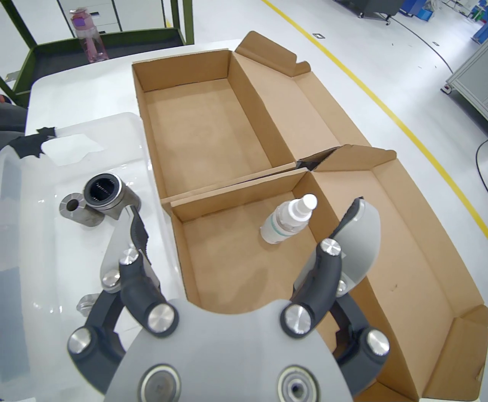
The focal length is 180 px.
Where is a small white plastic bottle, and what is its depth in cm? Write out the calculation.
Pixel: (289, 223)
Opposite edges: (281, 203), (297, 233)
Apparent size = sqrt((297 - 281)^2 + (233 - 203)^2) = 34 px
Real size: about 4.0 cm
Distance from the camera = focal length * real size / apparent size = 180 * 4.0 / 34 = 21.2 cm
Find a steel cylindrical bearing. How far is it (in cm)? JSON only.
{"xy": [102, 189], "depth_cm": 25.5}
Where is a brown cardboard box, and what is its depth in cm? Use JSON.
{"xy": [399, 227], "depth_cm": 32.4}
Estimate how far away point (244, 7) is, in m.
1.99
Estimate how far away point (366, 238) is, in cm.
8.5
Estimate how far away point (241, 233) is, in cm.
29.7
